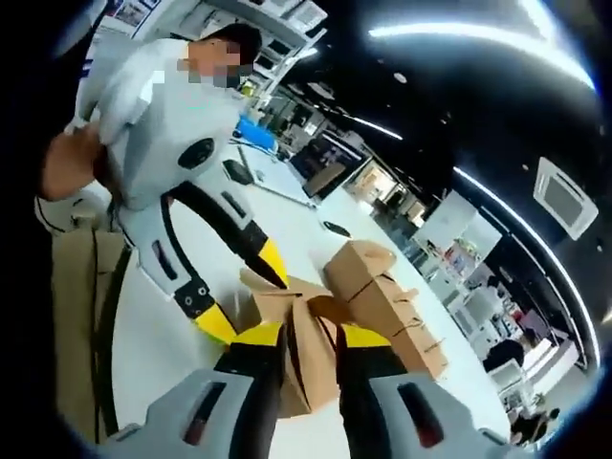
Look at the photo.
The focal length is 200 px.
how far is it the point at (152, 240) to the point at (324, 258)
In centimetres, please.

37.9 cm

farther from camera: the point at (324, 258) than the point at (145, 214)?

Yes

Find the depth of the point at (152, 240). In centimetres, please.

9.7 cm

Is the distance from the camera to the point at (453, 284) smaller than the distance from the camera to the point at (432, 314)?

No

what depth is the point at (431, 317) at
In centimetres, please.

58.1 cm

